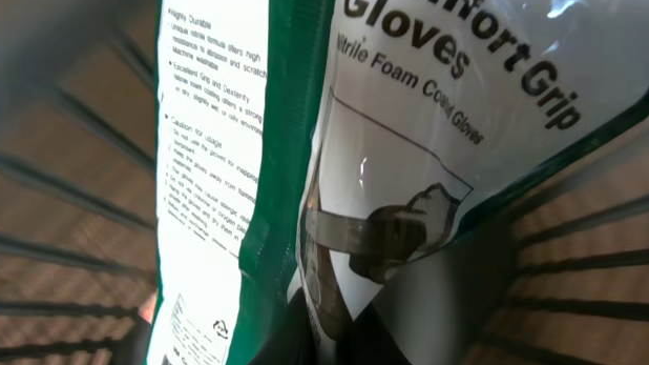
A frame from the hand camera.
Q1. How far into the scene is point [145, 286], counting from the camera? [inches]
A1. 11.0

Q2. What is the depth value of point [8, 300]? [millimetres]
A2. 188

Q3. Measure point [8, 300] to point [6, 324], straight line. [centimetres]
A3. 2.0

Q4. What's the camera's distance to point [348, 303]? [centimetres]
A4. 8.1

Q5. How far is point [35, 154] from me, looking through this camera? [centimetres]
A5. 15.8

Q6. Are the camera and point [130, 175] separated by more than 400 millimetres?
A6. No.

